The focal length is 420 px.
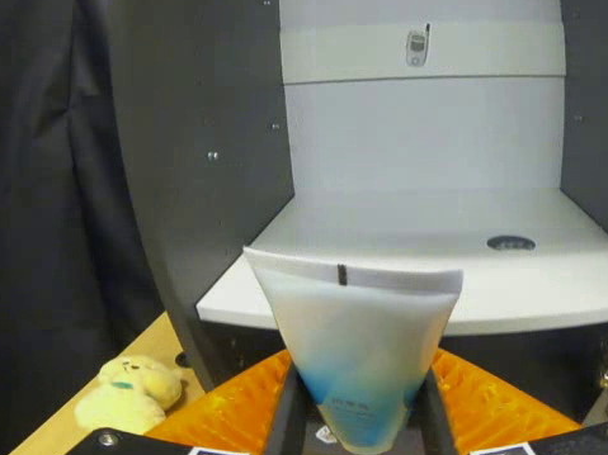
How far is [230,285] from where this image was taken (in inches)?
12.87

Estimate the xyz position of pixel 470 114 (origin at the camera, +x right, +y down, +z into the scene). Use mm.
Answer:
(191, -148, 437)

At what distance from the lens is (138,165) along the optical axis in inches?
9.33

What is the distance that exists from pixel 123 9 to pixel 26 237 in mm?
798

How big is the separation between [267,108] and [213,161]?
14.0 centimetres

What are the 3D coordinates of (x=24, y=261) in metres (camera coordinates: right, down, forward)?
(-0.628, 0.112, 0.774)

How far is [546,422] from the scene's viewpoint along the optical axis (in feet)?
0.266

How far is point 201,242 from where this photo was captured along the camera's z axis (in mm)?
310

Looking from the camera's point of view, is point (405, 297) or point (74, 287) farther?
point (74, 287)

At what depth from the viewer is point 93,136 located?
86.4cm

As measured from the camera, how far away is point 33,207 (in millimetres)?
798

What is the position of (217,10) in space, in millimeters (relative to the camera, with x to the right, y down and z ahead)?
(-81, -205, 301)

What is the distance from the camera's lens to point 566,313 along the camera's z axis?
0.232 m

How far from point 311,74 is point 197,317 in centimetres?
34.1

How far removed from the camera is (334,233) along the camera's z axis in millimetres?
407

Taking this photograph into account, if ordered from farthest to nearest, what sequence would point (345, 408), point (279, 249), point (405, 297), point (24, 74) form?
1. point (24, 74)
2. point (279, 249)
3. point (345, 408)
4. point (405, 297)

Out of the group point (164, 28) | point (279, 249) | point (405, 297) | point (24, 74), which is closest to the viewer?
point (405, 297)

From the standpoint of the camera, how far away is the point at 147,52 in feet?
0.748

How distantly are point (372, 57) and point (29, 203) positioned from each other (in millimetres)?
805

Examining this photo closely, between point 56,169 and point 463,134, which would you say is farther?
point 56,169

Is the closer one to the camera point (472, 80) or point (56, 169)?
point (472, 80)

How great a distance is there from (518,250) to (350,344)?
28.1cm

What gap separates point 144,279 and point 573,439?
3.302ft
